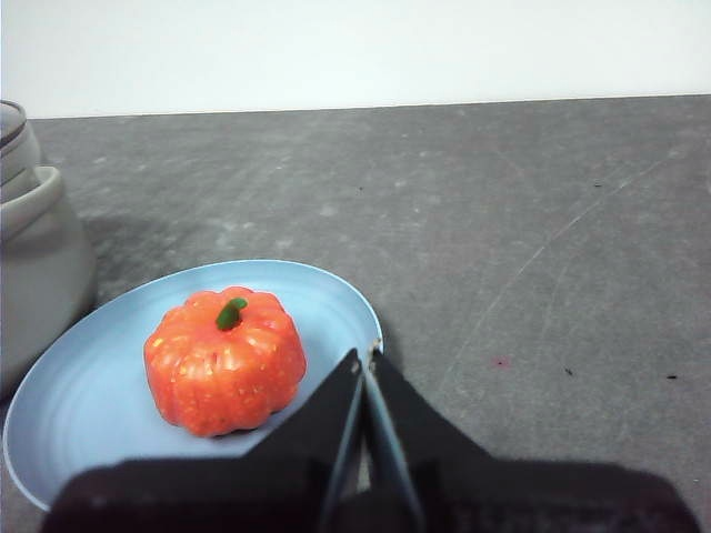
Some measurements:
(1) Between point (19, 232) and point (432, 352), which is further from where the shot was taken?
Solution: Point (432, 352).
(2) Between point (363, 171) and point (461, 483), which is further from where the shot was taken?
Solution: Point (363, 171).
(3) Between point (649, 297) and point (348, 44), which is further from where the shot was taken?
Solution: Point (348, 44).
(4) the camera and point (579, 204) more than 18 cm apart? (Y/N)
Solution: Y.
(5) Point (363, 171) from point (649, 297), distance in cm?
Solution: 31.5 cm.
